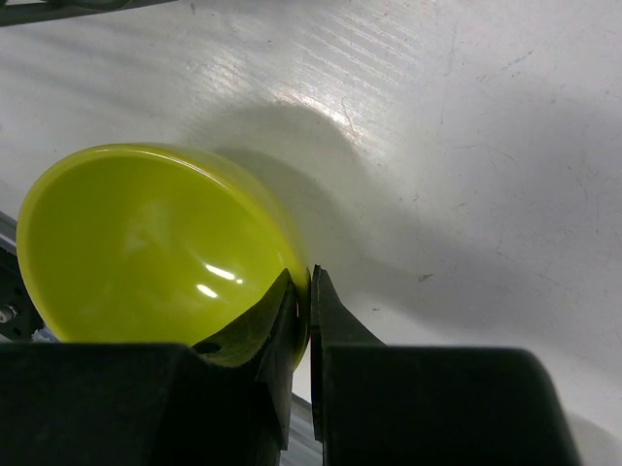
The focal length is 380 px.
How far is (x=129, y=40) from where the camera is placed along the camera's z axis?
16.7cm

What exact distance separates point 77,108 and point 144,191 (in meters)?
0.075

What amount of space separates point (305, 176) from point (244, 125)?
0.035 meters

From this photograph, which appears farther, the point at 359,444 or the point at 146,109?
the point at 146,109

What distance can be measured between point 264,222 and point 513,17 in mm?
105

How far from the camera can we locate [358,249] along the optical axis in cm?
17.4

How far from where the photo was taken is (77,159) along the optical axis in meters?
0.121

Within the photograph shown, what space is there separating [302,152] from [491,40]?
0.265ft

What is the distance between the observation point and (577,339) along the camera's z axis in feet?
0.521

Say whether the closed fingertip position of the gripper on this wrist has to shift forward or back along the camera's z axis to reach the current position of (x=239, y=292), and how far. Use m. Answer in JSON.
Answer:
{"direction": "forward", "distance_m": 0.038}

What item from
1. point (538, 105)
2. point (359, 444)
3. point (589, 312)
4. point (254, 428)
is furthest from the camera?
point (589, 312)

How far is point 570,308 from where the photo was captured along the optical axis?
15.5 cm

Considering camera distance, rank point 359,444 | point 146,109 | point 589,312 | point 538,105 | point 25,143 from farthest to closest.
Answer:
point 25,143 > point 146,109 > point 589,312 > point 538,105 > point 359,444

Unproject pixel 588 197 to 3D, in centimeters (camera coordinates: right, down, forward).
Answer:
(9.8, -1.2, 13.7)

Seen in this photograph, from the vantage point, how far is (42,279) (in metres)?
0.146

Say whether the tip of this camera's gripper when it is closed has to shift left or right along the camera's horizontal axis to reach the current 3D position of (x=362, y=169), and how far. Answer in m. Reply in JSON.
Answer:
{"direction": "right", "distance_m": 0.024}

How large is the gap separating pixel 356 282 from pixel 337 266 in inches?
0.45

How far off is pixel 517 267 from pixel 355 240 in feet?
0.223

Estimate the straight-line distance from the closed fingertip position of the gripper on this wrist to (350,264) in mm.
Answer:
35

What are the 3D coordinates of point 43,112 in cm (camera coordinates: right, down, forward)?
(-14.5, -6.3, 19.9)

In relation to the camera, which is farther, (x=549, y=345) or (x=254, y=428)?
(x=549, y=345)

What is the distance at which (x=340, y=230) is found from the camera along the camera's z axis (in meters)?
0.173

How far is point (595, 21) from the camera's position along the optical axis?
11.8 centimetres

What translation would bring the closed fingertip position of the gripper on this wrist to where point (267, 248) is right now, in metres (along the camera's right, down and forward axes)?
(-0.018, -0.011, 0.025)

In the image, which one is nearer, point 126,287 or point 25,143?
point 126,287

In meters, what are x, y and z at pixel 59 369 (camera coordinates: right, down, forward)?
(-0.022, 0.012, 0.032)

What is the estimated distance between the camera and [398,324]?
0.600 feet
